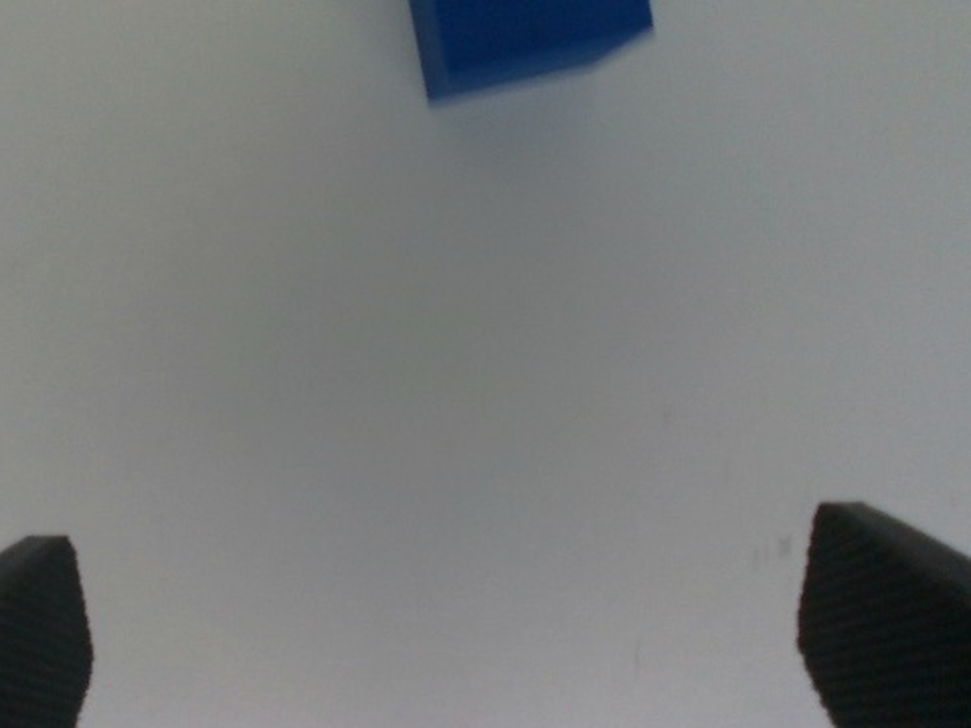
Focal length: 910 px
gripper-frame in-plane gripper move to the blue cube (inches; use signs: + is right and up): 0.7, 2.4
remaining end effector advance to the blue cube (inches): 5.1
